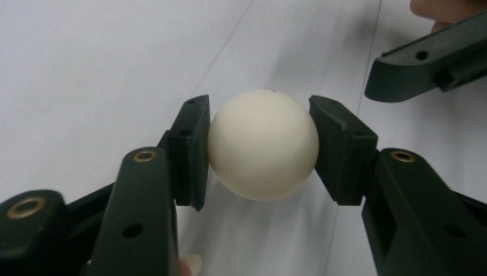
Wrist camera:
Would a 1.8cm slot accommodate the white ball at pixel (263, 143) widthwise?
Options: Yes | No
No
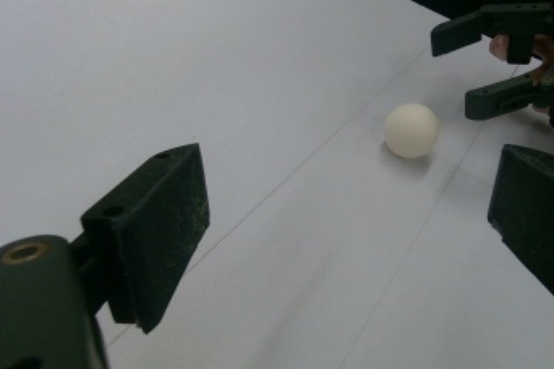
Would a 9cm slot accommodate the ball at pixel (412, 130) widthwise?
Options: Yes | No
Yes
